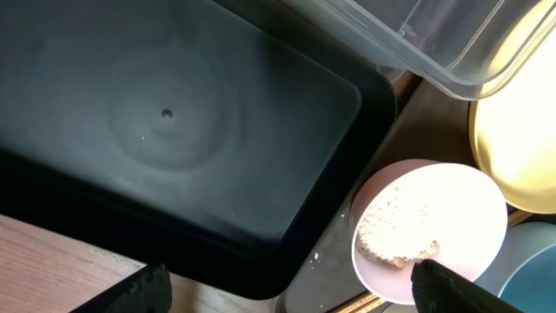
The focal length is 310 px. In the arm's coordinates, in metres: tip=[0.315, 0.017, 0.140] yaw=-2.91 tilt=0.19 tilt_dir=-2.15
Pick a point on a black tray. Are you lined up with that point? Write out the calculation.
Black tray: at (184, 137)
Spot straight below the gripper: (262, 150)
Gap right in the picture ≈ -0.058 m
Gap up in the picture ≈ 0.012 m
Picture right, in the arm's axes = (cos(yaw), sin(yaw)) = (cos(-2.91), sin(-2.91)) = (-0.973, -0.230)
Picture up, in the arm's axes = (-sin(yaw), cos(yaw)) = (0.230, -0.973)
Move = gap right × picture right + gap up × picture up = -0.058 × (-0.973, -0.230) + 0.012 × (0.230, -0.973) = (0.059, 0.002) m
Target = tip + move = (0.315, 0.017) + (0.059, 0.002) = (0.374, 0.019) m
Distance to move = √(0.059² + 0.002²) = 0.059 m
Lined up (within 0.02 m)? 0.059 ≥ 0.02, so no
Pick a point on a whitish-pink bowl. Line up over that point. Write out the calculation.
Whitish-pink bowl: at (460, 193)
Spot straight below the gripper: (262, 150)
Gap right in the picture ≈ 0.157 m
Gap up in the picture ≈ -0.032 m
Picture right, in the arm's axes = (cos(yaw), sin(yaw)) = (cos(-2.91), sin(-2.91)) = (-0.973, -0.230)
Picture up, in the arm's axes = (-sin(yaw), cos(yaw)) = (0.230, -0.973)
Move = gap right × picture right + gap up × picture up = 0.157 × (-0.973, -0.230) + (-0.032) × (0.230, -0.973) = (-0.160, -0.005) m
Target = tip + move = (0.315, 0.017) + (-0.160, -0.005) = (0.155, 0.012) m
Distance to move = √((-0.160)² + (-0.005)²) = 0.160 m
Lined up already (within 0.02 m)? 0.160 ≥ 0.02, so no
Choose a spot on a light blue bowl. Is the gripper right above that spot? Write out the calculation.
Light blue bowl: at (535, 275)
Spot straight below the gripper: (262, 150)
Gap right in the picture ≈ 0.278 m
Gap up in the picture ≈ -0.136 m
Picture right, in the arm's axes = (cos(yaw), sin(yaw)) = (cos(-2.91), sin(-2.91)) = (-0.973, -0.230)
Picture up, in the arm's axes = (-sin(yaw), cos(yaw)) = (0.230, -0.973)
Move = gap right × picture right + gap up × picture up = 0.278 × (-0.973, -0.230) + (-0.136) × (0.230, -0.973) = (-0.302, 0.068) m
Target = tip + move = (0.315, 0.017) + (-0.302, 0.068) = (0.013, 0.085) m
Distance to move = √((-0.302)² + 0.068²) = 0.310 m
Lined up (within 0.02 m)? 0.310 ≥ 0.02, so no
